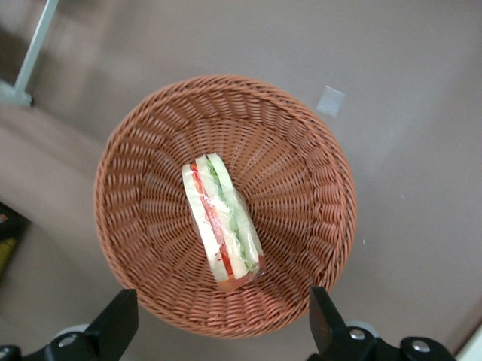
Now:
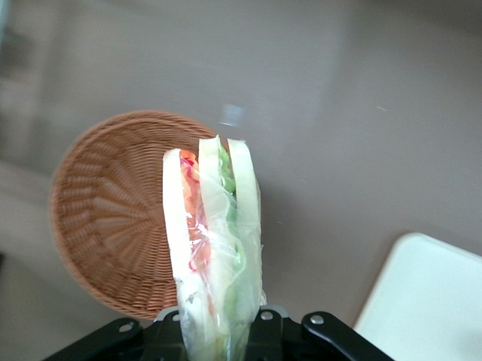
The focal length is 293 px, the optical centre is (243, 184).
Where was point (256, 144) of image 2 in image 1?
[355, 141]
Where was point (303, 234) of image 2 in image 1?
[391, 261]
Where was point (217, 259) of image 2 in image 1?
moved
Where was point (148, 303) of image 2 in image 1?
[191, 312]
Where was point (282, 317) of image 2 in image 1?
on the gripper
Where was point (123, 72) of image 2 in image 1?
[207, 29]
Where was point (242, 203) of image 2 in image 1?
moved
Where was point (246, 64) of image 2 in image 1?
[361, 40]
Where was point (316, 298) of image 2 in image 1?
[391, 341]
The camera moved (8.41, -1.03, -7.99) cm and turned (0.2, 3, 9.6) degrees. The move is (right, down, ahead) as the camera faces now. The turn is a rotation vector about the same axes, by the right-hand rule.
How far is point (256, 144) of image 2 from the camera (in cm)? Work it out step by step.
Match in image 1: (355, 141)
Lens distortion: small
Corrected for the turn = (355, 141) rotated by (-0.2, -3, -9.6) degrees = (329, 126)
Shift in x = 329 - 256 = 73 px
Pixels from centre = 329 - 243 = 86 px
Depth = (focal length × move right - pixels from centre × move ahead) / shift = (293 × 8.41 - 86 × (-7.99)) / 73 = (2464.13 - (-687.14)) / 73 = 3151.27 / 73 = 43.2 cm
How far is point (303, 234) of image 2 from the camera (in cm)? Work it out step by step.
Match in image 1: (391, 261)
Lens distortion: small
Corrected for the turn = (391, 261) rotated by (-0.2, -3, -9.6) degrees = (383, 236)
Shift in x = 383 - 303 = 80 px
Pixels from centre = 383 - 243 = 140 px
Depth = (focal length × move right - pixels from centre × move ahead) / shift = (293 × 8.41 - 140 × (-7.99)) / 80 = (2464.13 - (-1118.6)) / 80 = 3582.73 / 80 = 44.8 cm
